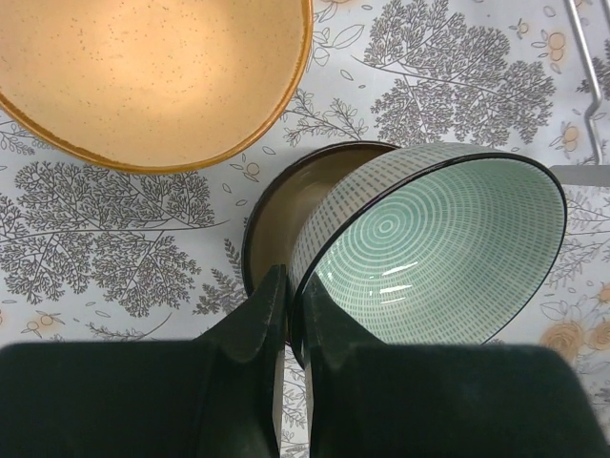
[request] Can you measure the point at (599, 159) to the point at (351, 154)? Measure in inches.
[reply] roughly 8.0in
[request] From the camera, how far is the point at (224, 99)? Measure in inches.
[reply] roughly 6.9in
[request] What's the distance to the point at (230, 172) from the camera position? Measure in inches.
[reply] roughly 8.7in
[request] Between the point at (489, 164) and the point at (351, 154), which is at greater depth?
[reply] the point at (351, 154)
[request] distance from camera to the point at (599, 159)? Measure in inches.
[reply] roughly 10.0in
